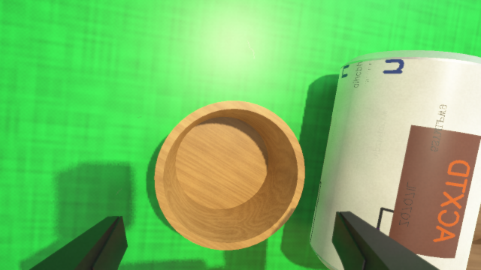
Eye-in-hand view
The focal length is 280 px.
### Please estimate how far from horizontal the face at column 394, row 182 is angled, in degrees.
~39 deg.

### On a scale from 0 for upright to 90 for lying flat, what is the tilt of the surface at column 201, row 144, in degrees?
~90 deg.

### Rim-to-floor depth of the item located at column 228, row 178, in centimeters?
~3.3 cm.

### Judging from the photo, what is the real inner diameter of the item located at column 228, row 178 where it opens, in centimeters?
~6.6 cm.

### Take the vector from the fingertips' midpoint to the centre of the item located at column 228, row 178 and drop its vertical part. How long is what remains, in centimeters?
~1.6 cm.

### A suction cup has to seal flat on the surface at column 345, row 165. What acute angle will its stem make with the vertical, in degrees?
~77 deg.

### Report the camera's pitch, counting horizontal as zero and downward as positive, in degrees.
~77 deg.

